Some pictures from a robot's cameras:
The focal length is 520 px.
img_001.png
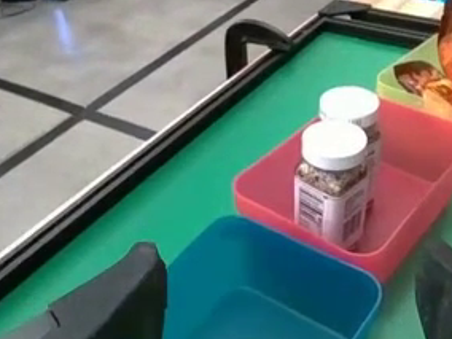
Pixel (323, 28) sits 0.852 m from the camera.
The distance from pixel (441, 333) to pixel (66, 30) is 3.573 m.
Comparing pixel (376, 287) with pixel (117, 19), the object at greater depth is pixel (117, 19).
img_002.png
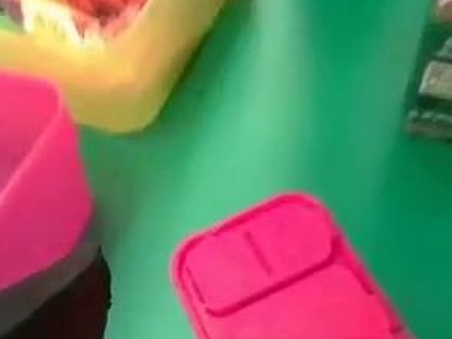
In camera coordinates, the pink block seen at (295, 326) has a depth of 0.125 m.
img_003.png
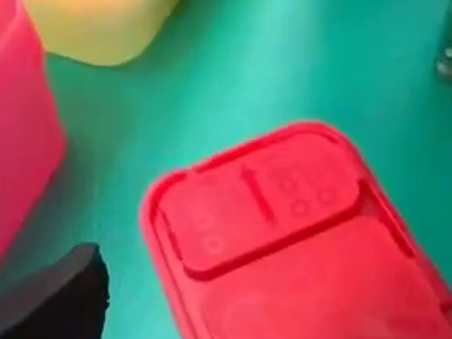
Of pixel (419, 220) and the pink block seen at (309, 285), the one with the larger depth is pixel (419, 220).
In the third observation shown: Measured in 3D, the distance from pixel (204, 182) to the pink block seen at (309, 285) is 0.029 m.
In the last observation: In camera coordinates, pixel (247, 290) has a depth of 0.091 m.
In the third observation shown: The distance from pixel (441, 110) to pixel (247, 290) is 0.162 m.
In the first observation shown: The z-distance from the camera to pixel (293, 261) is 0.374 m.
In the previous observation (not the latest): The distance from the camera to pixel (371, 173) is 0.254 m.
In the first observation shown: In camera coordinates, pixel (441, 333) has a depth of 0.091 m.
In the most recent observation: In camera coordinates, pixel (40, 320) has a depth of 0.076 m.
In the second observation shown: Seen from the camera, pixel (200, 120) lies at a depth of 0.286 m.
